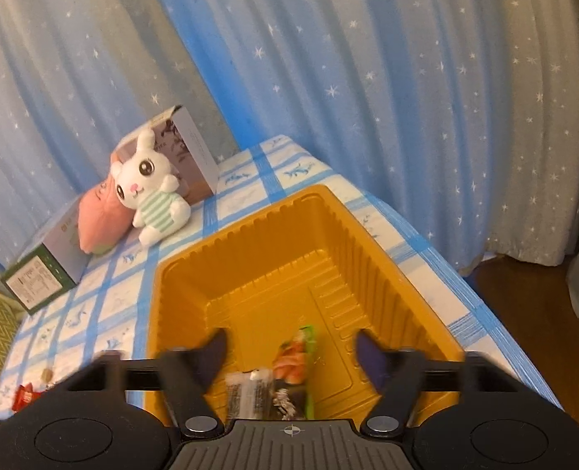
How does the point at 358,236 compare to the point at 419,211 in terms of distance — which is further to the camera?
the point at 419,211

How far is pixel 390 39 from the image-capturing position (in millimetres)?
588

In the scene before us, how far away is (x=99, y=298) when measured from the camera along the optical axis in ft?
1.543

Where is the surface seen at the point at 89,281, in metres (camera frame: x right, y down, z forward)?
(-0.414, 0.088, 0.541)

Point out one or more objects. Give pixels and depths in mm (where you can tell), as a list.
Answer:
- tray [251,231]: 343 mm
- clear packet [249,392]
- dark packet [293,363]: 221 mm

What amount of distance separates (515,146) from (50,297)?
136.1cm

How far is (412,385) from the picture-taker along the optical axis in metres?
0.069

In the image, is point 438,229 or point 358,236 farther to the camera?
point 438,229

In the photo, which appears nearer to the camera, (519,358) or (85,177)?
(519,358)

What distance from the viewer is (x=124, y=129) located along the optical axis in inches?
29.92

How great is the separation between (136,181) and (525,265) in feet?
4.454

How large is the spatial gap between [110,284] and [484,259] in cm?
129.7

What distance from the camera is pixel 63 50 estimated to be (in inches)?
22.64

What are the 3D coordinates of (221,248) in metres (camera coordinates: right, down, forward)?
(-0.076, 0.015, 0.343)

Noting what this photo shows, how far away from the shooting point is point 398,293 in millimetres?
194

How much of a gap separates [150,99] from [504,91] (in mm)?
948

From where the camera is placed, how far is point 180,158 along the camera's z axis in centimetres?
54.5

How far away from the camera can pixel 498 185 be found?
2.831ft
